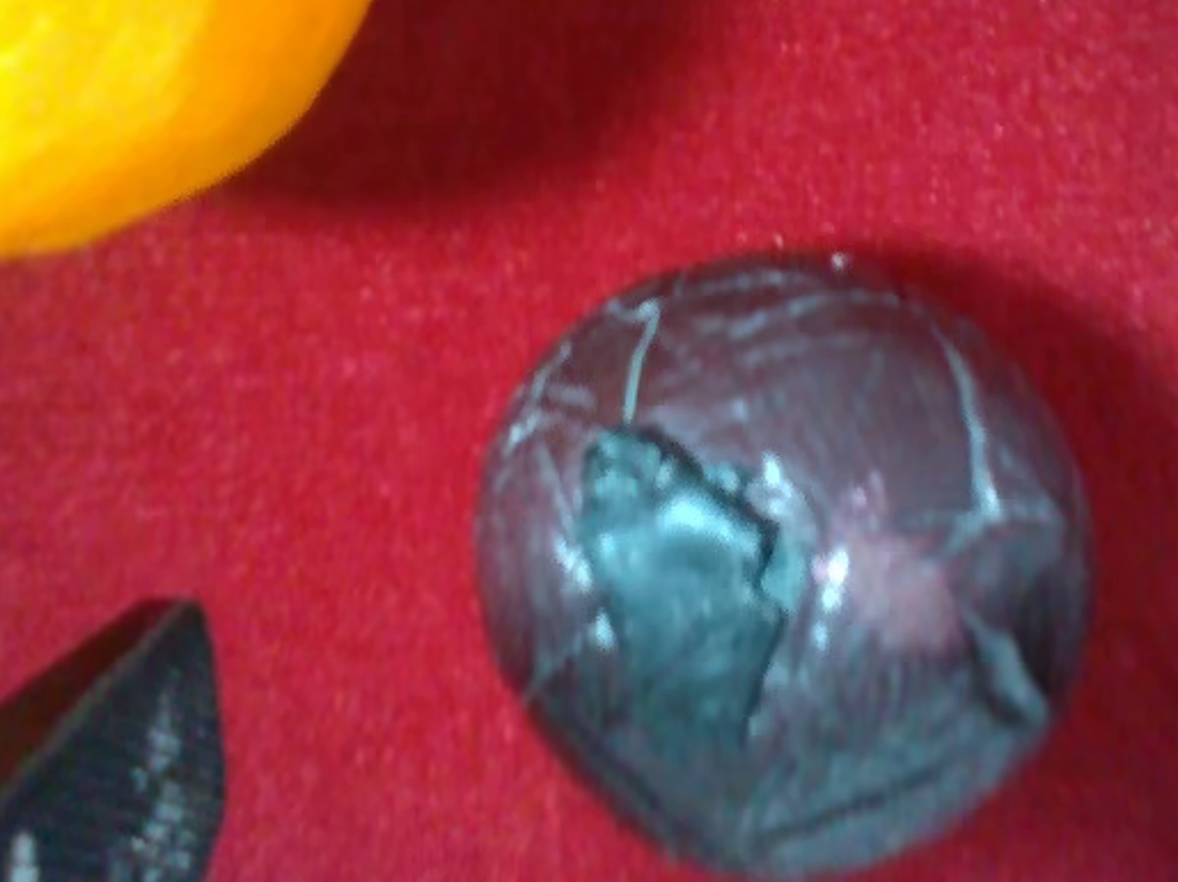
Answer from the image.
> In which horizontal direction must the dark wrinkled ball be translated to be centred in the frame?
left
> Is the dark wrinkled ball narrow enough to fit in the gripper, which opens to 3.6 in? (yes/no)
Yes
